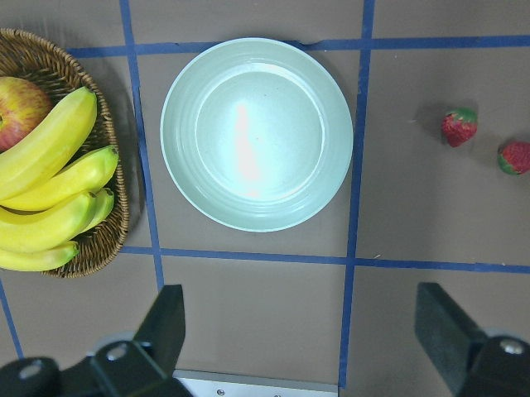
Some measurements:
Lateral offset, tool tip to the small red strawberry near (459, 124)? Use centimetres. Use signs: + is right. 15.8
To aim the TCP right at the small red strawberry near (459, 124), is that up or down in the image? up
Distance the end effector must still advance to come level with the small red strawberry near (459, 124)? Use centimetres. 22.1
